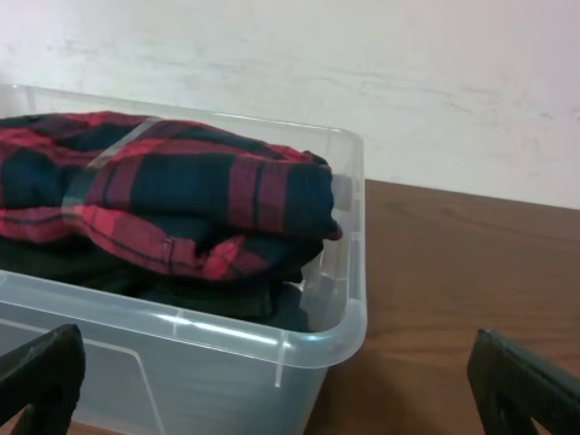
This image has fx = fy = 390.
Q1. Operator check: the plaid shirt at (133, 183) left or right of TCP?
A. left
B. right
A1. A. left

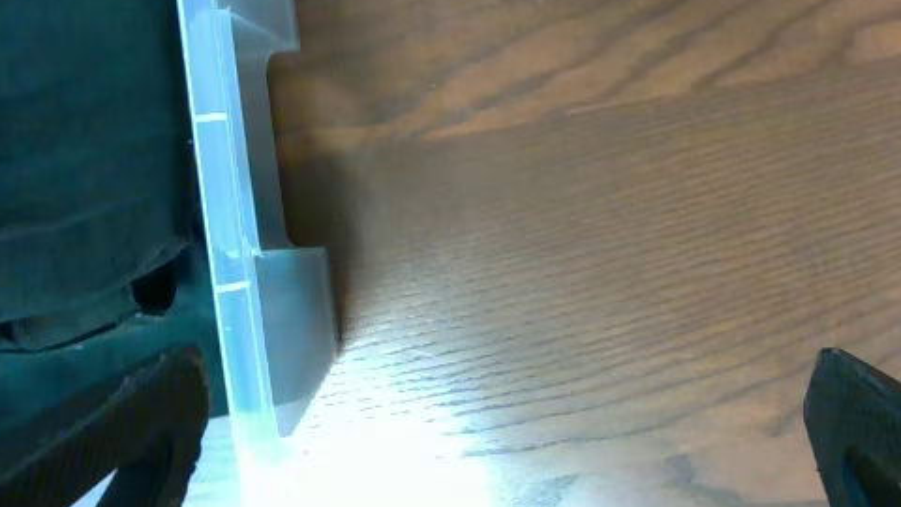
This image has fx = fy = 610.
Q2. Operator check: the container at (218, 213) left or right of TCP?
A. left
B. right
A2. A. left

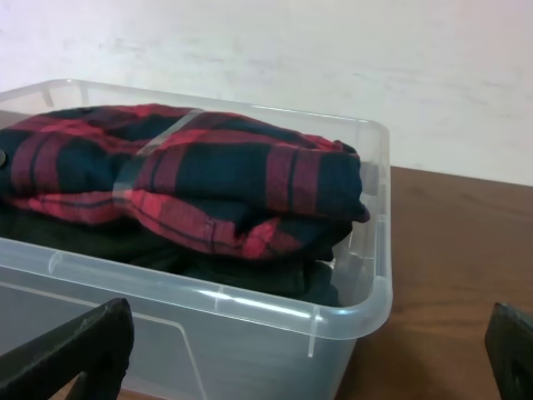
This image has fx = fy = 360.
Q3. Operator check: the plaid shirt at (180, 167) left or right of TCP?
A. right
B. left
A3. B. left

